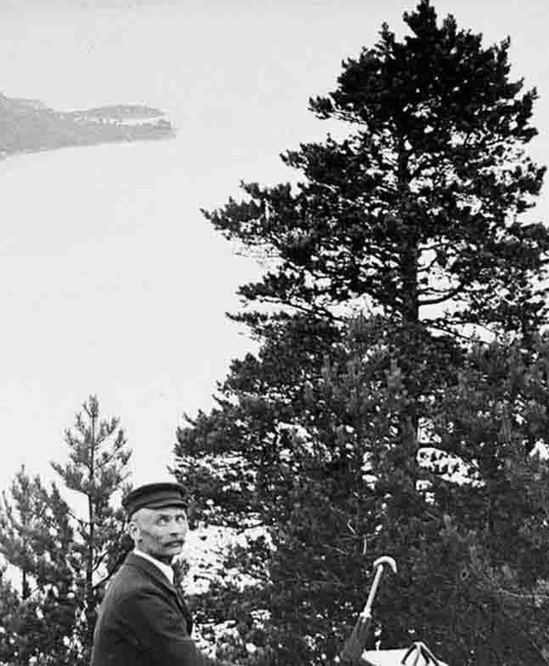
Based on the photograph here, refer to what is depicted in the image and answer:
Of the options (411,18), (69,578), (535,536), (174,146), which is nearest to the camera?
(535,536)

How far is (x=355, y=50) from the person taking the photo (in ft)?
79.7

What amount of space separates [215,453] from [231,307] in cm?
880

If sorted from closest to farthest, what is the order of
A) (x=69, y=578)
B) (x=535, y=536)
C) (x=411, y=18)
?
(x=535, y=536) < (x=411, y=18) < (x=69, y=578)

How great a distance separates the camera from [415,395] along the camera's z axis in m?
17.9

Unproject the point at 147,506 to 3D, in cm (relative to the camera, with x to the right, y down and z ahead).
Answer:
(-50, 68, 515)

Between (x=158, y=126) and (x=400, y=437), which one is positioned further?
(x=158, y=126)

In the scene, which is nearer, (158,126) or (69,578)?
(69,578)

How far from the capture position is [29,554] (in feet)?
82.0

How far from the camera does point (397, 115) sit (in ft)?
61.0

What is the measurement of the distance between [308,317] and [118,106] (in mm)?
16218

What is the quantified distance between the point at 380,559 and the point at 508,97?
15449mm

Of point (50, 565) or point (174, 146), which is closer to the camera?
point (50, 565)

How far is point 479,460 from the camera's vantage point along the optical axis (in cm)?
1722

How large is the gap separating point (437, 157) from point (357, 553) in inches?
228

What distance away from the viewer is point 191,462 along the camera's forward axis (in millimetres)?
19529

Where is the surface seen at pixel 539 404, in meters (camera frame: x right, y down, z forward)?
(3.45, 0.93, 16.83)

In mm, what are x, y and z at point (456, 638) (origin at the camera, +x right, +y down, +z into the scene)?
(2379, 3984, 16939)

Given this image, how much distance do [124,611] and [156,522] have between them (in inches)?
15.3

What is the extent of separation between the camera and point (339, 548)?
17398mm

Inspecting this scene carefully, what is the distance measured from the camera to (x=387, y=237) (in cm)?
1809

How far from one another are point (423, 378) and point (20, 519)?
10844 millimetres

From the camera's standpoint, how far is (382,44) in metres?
19.0
